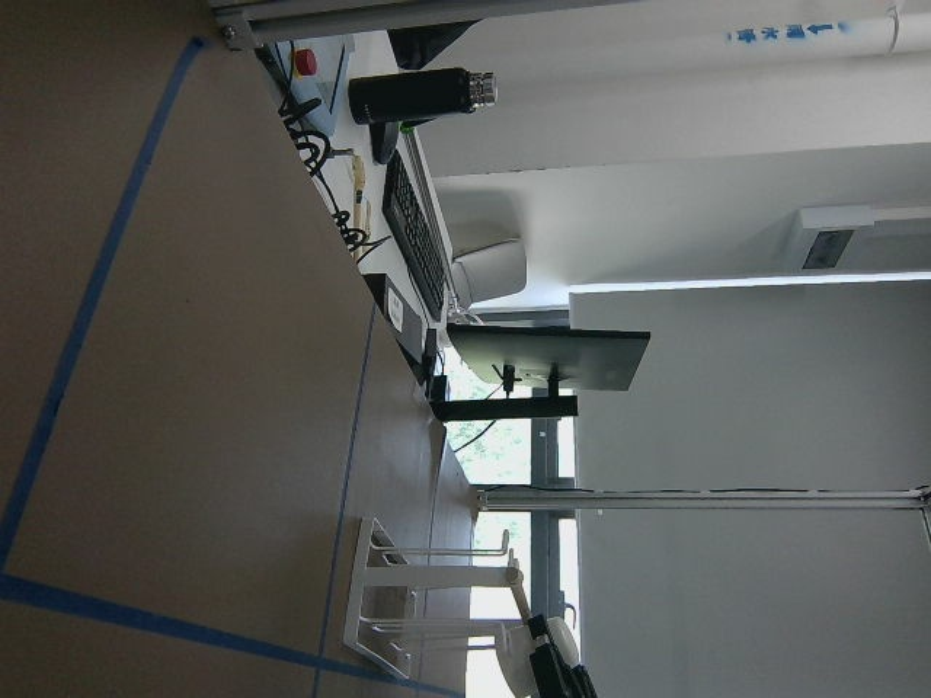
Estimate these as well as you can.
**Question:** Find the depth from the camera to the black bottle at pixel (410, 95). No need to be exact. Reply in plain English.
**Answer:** I'd say 1041 millimeters.

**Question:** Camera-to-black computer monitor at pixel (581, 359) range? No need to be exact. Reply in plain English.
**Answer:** Estimated at 1171 millimeters.

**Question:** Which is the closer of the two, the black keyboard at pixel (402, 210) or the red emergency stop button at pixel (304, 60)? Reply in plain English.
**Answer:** It's the red emergency stop button.

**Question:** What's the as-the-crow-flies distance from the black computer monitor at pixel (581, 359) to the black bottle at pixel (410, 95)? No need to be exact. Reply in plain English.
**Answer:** About 514 millimeters, straight-line.

